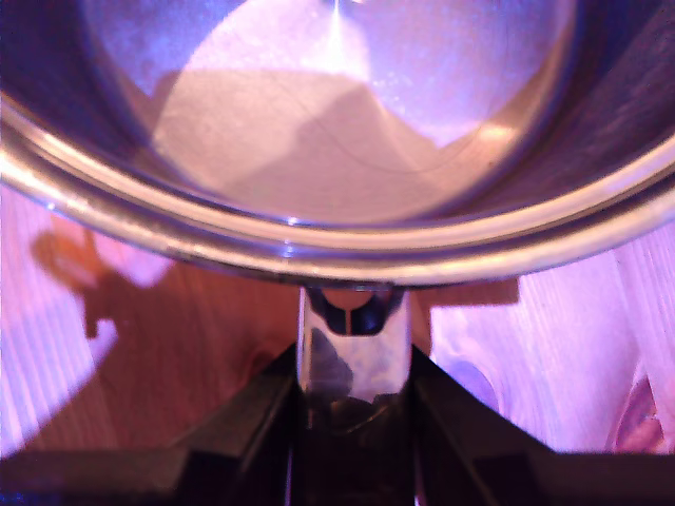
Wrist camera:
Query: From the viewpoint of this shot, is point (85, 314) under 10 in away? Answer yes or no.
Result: yes
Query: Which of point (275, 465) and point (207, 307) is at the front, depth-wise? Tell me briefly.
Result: Of point (275, 465) and point (207, 307), the lower depth value goes to point (275, 465).
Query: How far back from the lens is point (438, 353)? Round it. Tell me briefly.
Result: Point (438, 353) is at a depth of 8 in.
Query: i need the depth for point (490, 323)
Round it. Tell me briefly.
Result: The camera sees point (490, 323) at a depth of 9 in.
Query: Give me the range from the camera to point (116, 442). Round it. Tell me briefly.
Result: Measured from the camera, point (116, 442) is 8 in away.
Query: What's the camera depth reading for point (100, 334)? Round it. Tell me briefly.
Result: Point (100, 334) lies at roughly 8 in from the camera.
